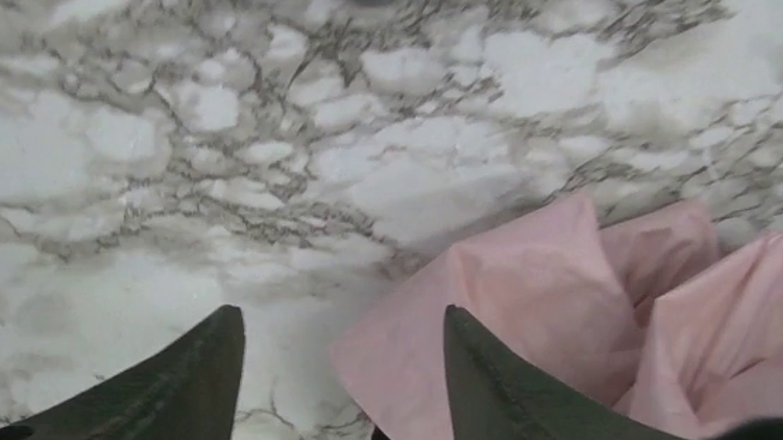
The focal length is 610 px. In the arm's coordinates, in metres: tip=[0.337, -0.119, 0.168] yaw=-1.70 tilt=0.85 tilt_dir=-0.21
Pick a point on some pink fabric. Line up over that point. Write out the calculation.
Pink fabric: pixel (708, 340)
Spot straight below the gripper: (329, 272)
Error right in the picture ≈ 0.152 m
Error up in the picture ≈ -0.025 m
Picture right, in the arm's axes = (cos(yaw), sin(yaw)) = (cos(-1.70), sin(-1.70)) = (-0.129, -0.992)
Picture up, in the arm's axes = (-sin(yaw), cos(yaw)) = (0.992, -0.129)
Move = error right * picture right + error up * picture up = 0.152 * (-0.129, -0.992) + (-0.025) * (0.992, -0.129) = (-0.044, -0.148) m
Target = tip + move = (0.337, -0.119) + (-0.044, -0.148) = (0.293, -0.267) m
Distance to move = sqrt((-0.044)^2 + (-0.148)^2) = 0.154 m
Lined up already (within 0.02 m)? 0.154 >= 0.02, so no
